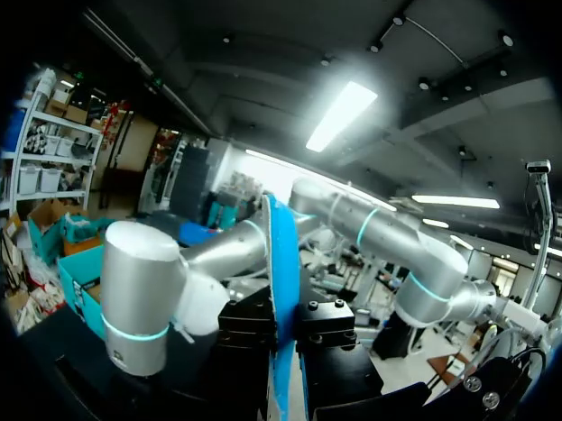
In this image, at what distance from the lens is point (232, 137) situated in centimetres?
476.1

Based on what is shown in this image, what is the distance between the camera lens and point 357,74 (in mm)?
1719

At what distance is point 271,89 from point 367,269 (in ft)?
10.01

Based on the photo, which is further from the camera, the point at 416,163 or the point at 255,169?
the point at 255,169

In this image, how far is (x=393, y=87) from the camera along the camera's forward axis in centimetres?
162.1

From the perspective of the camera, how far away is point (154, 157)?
11.821 feet

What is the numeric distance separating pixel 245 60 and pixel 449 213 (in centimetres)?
583.5

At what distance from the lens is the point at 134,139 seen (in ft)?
9.97

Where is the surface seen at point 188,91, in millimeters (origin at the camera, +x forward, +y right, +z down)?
(2715, -1722, -2210)

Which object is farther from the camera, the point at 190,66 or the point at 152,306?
the point at 190,66

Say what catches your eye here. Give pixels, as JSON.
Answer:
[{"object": "insole", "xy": [282, 294]}]

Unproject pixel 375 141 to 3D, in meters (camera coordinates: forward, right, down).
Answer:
(2.667, 1.515, -1.118)

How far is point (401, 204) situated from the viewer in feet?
14.74

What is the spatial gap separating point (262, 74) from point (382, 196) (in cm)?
428.0

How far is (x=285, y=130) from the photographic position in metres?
4.15

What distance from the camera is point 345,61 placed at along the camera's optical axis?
161.0 cm

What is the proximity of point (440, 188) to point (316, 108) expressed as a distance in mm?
3254
